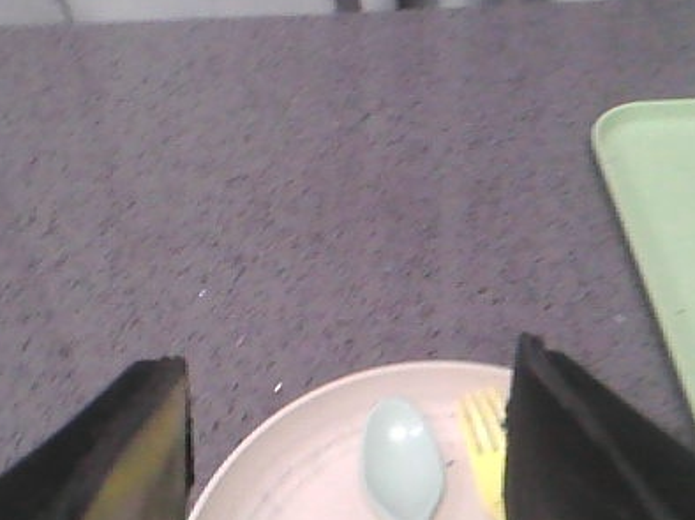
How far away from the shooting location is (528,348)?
0.118 m

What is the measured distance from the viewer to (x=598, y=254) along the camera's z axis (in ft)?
1.419

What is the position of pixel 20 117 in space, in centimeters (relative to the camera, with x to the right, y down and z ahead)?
(-20.5, -8.9, 53.7)

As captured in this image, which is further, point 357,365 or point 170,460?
point 357,365

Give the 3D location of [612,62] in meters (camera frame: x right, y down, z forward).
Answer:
(0.169, -0.126, 0.547)

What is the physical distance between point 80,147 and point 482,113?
0.793 feet

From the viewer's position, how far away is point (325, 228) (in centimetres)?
45.7

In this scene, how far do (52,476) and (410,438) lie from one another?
284mm

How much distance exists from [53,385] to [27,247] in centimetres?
9.5

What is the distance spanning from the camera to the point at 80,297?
0.432 m

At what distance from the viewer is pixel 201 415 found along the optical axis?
385 millimetres

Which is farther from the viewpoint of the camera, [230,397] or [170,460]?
[230,397]

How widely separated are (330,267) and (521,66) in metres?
0.208

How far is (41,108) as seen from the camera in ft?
1.785

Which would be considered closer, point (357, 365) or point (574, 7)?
point (357, 365)

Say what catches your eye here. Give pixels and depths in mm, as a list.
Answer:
- pale blue spoon [406, 505]: 342 mm
- yellow fork [484, 445]: 358 mm

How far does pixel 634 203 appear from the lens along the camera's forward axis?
452 mm

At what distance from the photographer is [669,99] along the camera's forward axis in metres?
0.516
